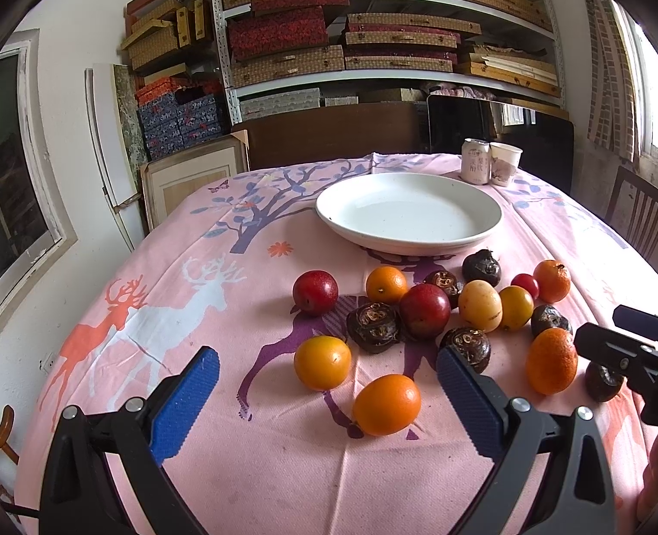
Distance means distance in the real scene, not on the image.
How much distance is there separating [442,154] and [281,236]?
1.824 ft

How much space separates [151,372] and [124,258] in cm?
132.4

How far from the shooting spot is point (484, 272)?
0.733ft

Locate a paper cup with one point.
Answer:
(505,163)

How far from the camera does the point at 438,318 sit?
0.594 feet

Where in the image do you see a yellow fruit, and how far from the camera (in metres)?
(479,304), 0.176 metres

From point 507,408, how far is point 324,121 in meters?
1.284

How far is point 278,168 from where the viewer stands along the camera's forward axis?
0.674 m

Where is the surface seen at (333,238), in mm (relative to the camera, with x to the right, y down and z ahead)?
(6, -37, 335)

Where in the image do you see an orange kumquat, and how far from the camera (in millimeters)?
(386, 404), 129 millimeters

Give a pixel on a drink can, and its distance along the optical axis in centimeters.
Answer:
(476, 161), 44.6 centimeters

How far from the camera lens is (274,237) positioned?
1.166ft

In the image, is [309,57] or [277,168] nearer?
[277,168]

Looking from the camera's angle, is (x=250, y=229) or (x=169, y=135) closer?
(x=250, y=229)

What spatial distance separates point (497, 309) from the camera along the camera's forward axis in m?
0.170

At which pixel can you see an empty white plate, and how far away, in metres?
(409, 215), 0.359 metres

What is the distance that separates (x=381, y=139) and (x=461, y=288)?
1122 millimetres

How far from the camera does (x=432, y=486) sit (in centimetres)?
10.4

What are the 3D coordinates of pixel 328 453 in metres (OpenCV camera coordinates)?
(0.000, 0.112, 0.132)

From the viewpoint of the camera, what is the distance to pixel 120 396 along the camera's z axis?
0.523ft

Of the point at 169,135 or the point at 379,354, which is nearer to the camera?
the point at 379,354

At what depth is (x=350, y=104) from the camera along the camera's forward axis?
42.15 inches

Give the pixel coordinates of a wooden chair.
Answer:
[643, 224]
